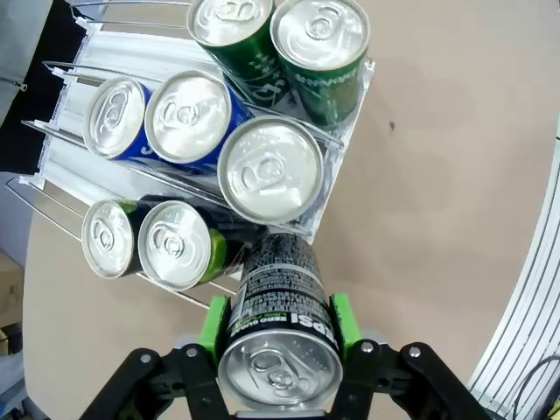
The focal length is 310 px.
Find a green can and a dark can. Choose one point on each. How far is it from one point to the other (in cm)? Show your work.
Green can: at (319, 37), depth ≈ 14.4 cm
Dark can: at (281, 363), depth ≈ 10.9 cm
Offset across the image ≈ 14.8 cm
Depth offset = 14.4 - 10.9 = 3.5 cm
Straight-line distance = sqrt(offset across the image^2 + depth offset^2) = sqrt(14.8^2 + 3.5^2) = 15.2 cm
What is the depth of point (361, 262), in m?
0.282
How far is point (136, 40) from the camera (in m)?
0.314
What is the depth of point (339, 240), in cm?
28.5
